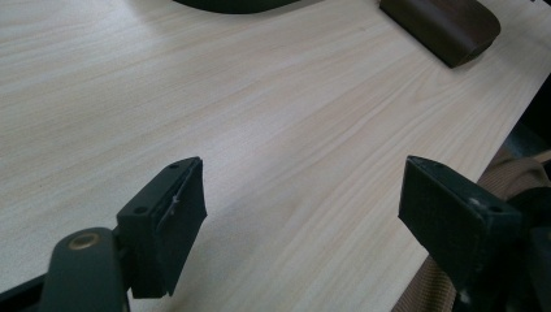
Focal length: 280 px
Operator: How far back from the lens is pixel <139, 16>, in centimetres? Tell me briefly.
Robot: Pixel <139, 16> sits 18.3 cm from the camera.
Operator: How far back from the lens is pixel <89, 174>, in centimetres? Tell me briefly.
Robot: Pixel <89, 174> sits 13.0 cm from the camera.
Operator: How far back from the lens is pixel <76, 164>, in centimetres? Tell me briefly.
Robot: Pixel <76, 164> sits 13.0 cm from the camera.
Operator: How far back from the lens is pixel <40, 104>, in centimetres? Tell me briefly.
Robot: Pixel <40, 104> sits 13.8 cm from the camera.
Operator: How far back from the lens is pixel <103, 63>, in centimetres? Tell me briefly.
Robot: Pixel <103, 63> sits 16.0 cm from the camera.
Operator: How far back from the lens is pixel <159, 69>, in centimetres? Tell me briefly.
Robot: Pixel <159, 69> sits 16.8 cm from the camera.
